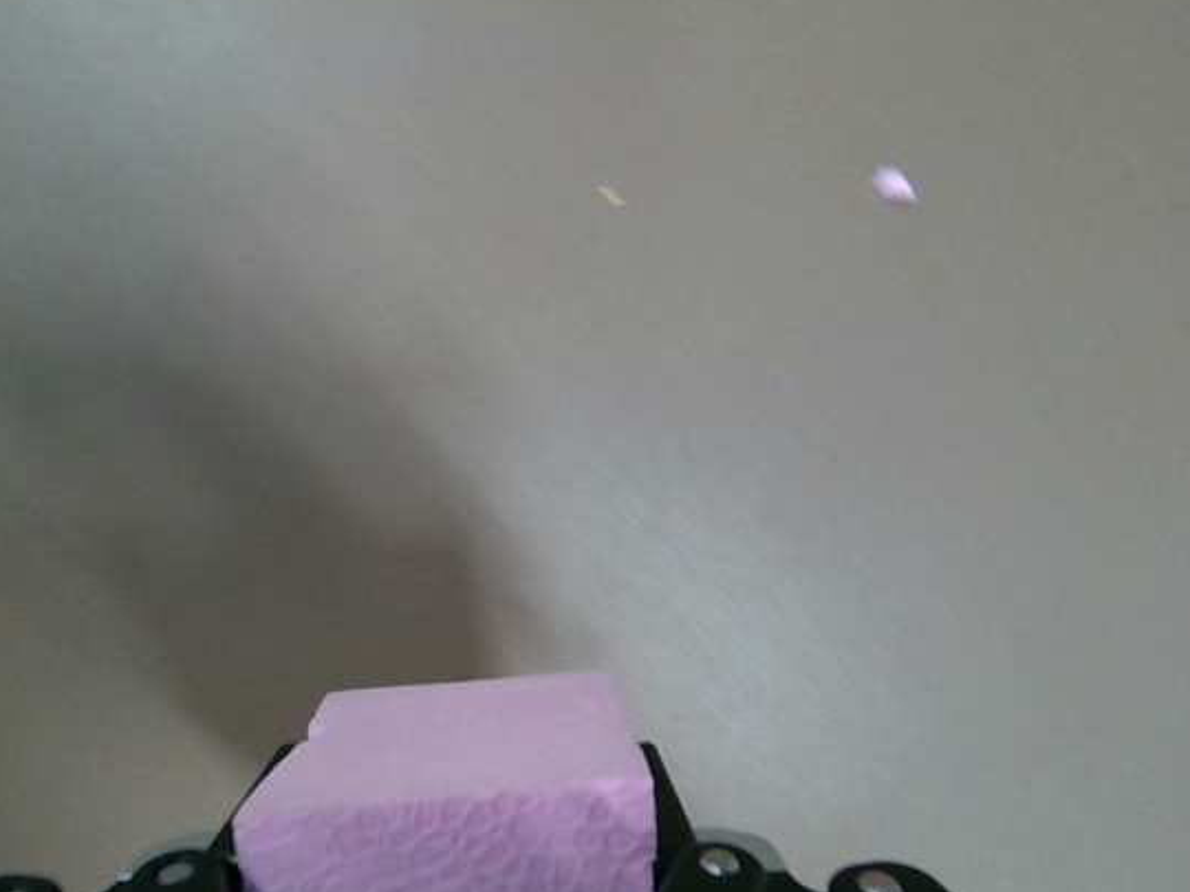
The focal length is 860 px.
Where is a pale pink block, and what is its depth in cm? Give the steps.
Position in the image: (455, 835)
Edges: (241, 857), (656, 826)
Size in the image = √((656 - 241)² + (857 - 826)²) = 416 px
Real size ≈ 5.8 cm
Distance from the camera = focal length × real size / size in the image = 860 × 5.8 / 416 = 12.0 cm
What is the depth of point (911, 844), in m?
0.247
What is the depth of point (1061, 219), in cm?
24.8
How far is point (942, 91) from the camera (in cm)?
24.4
